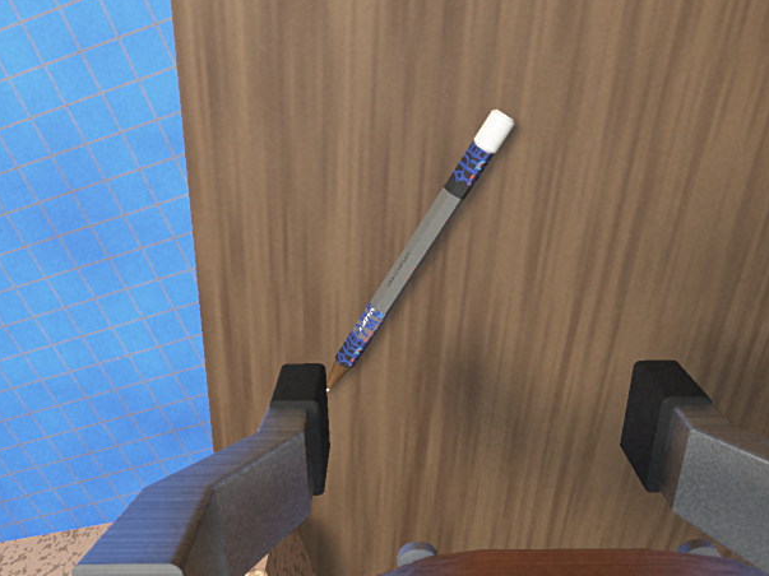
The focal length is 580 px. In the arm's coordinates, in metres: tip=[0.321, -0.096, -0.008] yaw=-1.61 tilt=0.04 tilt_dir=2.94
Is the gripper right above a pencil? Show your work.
Pencil: at (422, 241)
Spot straight below the gripper: (447, 272)
Error right in the image ≈ -0.010 m
Error up in the image ≈ 0.015 m
Image right, in the arm's axes = (cos(yaw), sin(yaw)) = (cos(-1.61), sin(-1.61)) = (-0.039, -0.999)
Image up, in the arm's axes = (-sin(yaw), cos(yaw)) = (0.999, -0.039)
Move = error right × image right + error up × image up = -0.010 × (-0.039, -0.999) + 0.015 × (0.999, -0.039) = (0.015, 0.009) m
New position = tip + move = (0.321, -0.096) + (0.015, 0.009) = (0.336, -0.087) m
Length of the move = √(0.015² + 0.009²) = 0.017 m
Lined up (within 0.02 m)? 0.017 < 0.02, so yes
